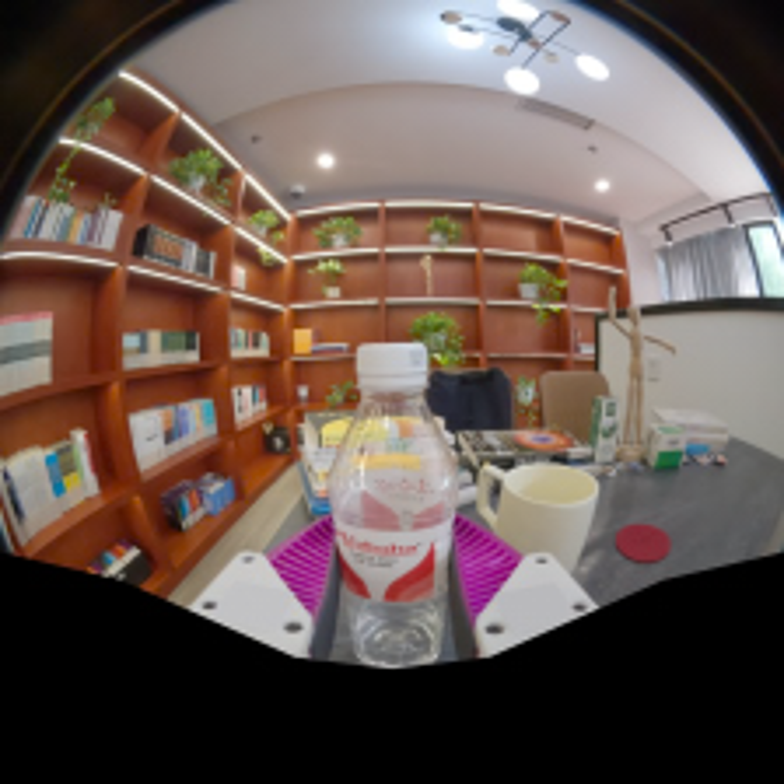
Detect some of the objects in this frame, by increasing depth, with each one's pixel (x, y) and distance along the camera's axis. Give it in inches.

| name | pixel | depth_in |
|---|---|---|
| white mug | [547, 505] | 7.4 |
| green and white box | [603, 407] | 19.3 |
| wooden mannequin figure | [631, 449] | 19.3 |
| brown chair | [565, 397] | 41.7 |
| green potted plant | [264, 222] | 74.0 |
| green potted plant | [540, 285] | 84.8 |
| green potted plant | [442, 232] | 87.1 |
| green potted plant | [337, 232] | 88.8 |
| green potted plant | [435, 330] | 89.9 |
| green potted plant | [330, 271] | 93.0 |
| green potted plant | [341, 393] | 100.6 |

